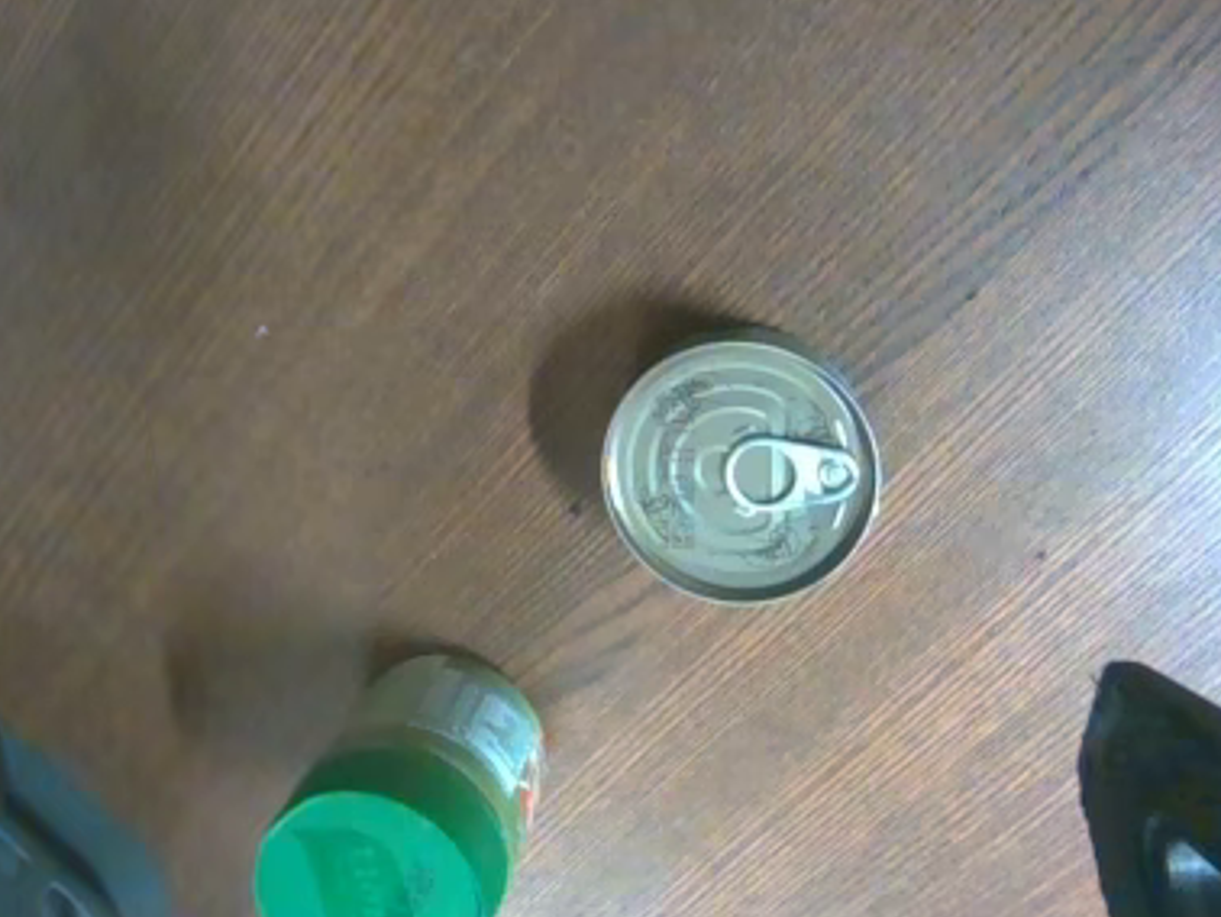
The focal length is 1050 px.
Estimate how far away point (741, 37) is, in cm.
30.2
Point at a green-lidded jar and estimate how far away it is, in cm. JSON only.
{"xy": [398, 834], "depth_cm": 27.3}
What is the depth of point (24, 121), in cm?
35.2
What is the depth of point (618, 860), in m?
0.35
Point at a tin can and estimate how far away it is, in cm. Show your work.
Position in the image: (741, 463)
Edge pixels: (679, 350), (799, 590)
Apparent size = √((799 − 679)² + (590 − 350)²) = 268 px
True size ≈ 7.5 cm
Distance = focal length × true size ÷ apparent size = 1050 × 7.5 ÷ 268 = 29.4 cm
